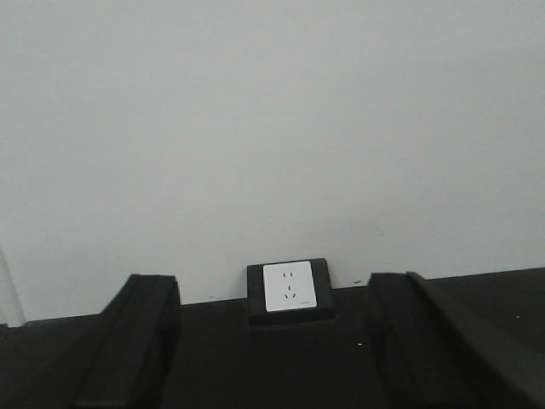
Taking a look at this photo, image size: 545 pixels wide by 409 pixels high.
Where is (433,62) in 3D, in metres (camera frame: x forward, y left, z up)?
(0.666, -0.254, 0.202)

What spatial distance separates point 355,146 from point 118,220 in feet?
1.394

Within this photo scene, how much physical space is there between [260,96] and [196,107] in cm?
10.4

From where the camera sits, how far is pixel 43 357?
0.691 meters

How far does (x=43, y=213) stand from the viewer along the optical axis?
722mm

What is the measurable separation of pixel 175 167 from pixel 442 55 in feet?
1.516

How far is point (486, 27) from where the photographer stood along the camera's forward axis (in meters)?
0.652

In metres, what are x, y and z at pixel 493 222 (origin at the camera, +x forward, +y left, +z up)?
(0.759, -0.396, -0.057)

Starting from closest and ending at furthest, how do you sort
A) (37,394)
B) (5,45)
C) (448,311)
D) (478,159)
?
(37,394) → (448,311) → (5,45) → (478,159)

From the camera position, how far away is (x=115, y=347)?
87 mm

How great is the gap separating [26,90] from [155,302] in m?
0.680

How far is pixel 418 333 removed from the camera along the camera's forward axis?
0.090 m

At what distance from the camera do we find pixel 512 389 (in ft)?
0.215

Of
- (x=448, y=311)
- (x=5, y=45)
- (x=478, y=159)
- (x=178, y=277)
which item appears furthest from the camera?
(x=178, y=277)

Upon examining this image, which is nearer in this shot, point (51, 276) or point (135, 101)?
point (135, 101)

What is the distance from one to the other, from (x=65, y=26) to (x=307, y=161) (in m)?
0.422

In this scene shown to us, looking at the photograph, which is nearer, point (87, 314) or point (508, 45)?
point (508, 45)

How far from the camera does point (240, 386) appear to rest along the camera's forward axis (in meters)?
0.593

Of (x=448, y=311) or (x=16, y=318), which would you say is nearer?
(x=448, y=311)

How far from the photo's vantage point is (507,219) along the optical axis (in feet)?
2.489

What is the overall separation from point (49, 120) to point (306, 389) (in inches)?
22.09

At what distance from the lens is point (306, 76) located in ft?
2.182

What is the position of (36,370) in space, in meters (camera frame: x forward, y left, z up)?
(0.662, 0.369, -0.280)
